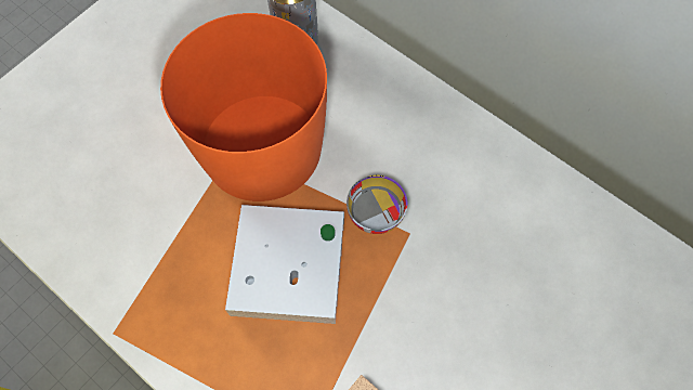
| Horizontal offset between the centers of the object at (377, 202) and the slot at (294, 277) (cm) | 14.4cm |
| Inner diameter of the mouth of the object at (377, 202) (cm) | 7.5cm |
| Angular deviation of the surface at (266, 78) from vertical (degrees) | 6° |
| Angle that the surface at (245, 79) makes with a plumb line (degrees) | 6° |
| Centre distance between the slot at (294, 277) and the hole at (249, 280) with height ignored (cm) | 5.4cm |
